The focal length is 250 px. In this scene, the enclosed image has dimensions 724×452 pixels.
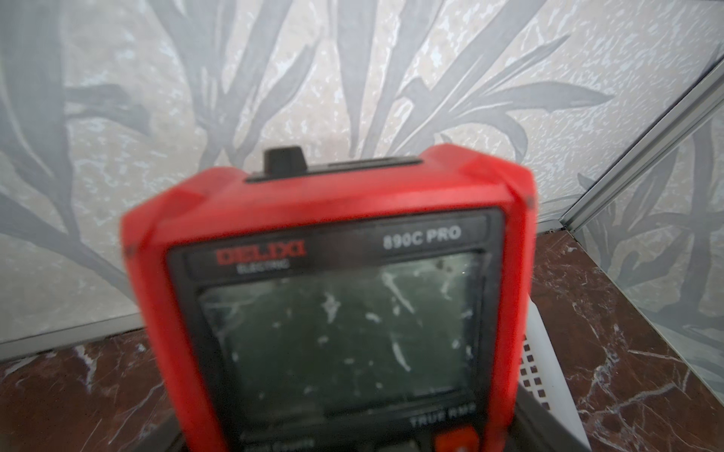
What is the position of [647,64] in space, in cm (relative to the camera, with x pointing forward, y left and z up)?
(32.1, -36.4, 19.0)

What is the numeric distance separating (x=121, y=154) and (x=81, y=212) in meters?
0.08

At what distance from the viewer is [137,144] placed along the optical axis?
0.21 meters

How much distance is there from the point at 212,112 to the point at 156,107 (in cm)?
3.9

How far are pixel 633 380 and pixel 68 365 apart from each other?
758mm

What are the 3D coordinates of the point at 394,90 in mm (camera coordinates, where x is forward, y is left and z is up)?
(248, -33, 122)

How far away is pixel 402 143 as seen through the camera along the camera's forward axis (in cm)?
29.8

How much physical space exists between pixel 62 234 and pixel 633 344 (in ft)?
2.49

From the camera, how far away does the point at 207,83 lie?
0.649 feet

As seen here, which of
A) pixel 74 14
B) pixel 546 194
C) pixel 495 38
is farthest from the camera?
pixel 546 194

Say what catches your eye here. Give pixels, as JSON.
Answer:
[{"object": "screen", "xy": [345, 336]}, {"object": "red multimeter", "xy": [329, 313]}]

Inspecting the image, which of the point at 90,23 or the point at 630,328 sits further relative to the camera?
the point at 630,328

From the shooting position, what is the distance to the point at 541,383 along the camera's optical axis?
0.26 meters

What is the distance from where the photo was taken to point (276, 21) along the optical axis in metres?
0.18

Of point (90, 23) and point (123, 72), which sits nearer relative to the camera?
point (90, 23)

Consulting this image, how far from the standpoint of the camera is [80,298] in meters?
0.32

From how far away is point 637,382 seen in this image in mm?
364

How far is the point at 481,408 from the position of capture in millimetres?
64
